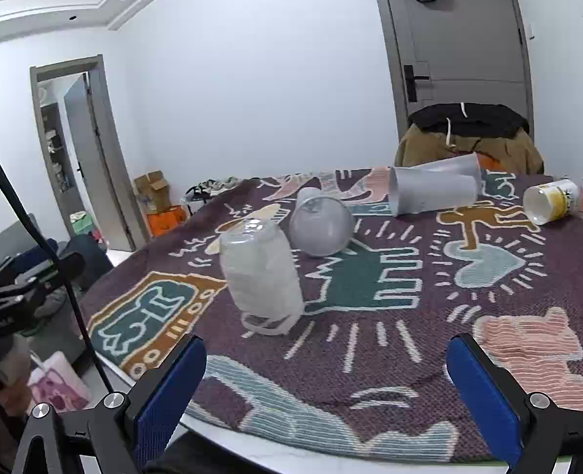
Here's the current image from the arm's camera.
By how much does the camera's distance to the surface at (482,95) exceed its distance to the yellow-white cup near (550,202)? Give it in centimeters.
104.9 centimetres
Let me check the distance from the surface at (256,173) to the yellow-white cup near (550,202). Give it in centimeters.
205.0 centimetres
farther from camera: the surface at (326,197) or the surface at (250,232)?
the surface at (326,197)
